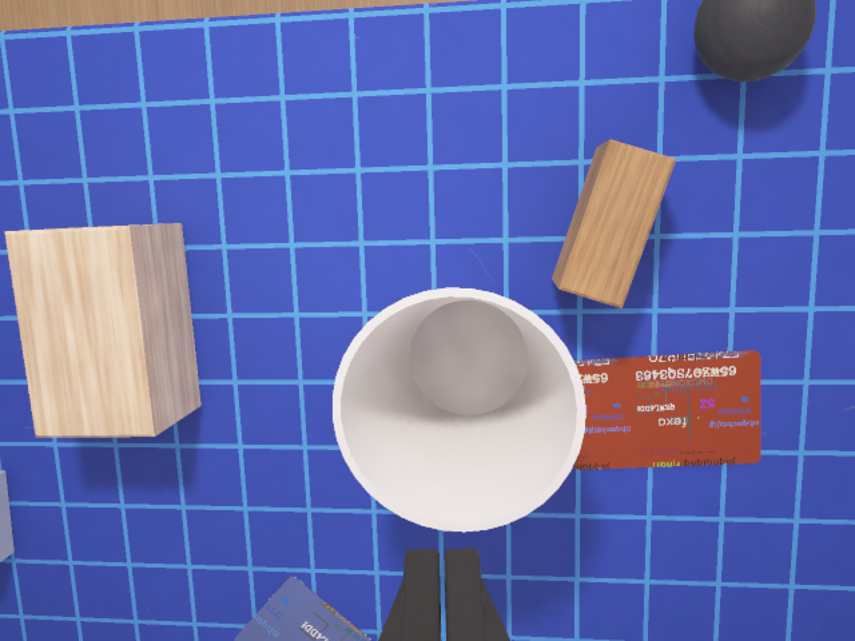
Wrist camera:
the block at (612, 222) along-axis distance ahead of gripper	5.4 inches
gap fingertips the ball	8.7 inches
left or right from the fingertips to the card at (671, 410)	Right
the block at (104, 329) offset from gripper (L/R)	Left 5.6 inches
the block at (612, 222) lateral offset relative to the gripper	Right 2.7 inches
